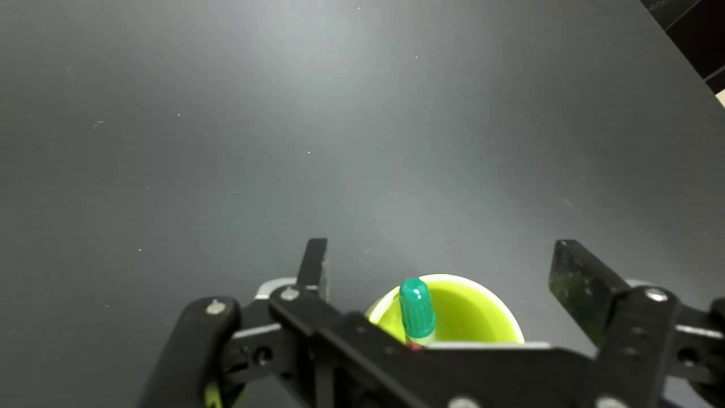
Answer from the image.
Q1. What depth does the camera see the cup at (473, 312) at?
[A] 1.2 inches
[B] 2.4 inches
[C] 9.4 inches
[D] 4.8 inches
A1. [C]

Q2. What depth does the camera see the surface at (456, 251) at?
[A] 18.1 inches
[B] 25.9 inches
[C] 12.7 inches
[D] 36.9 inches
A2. [C]

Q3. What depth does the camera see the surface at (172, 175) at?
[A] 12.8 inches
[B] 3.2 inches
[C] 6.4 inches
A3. [A]

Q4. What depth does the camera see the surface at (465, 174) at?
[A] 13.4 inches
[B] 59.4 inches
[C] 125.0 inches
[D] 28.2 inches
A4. [A]

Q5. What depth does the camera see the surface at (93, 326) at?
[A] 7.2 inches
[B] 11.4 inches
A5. [B]

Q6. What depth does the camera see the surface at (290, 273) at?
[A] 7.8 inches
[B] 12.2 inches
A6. [B]

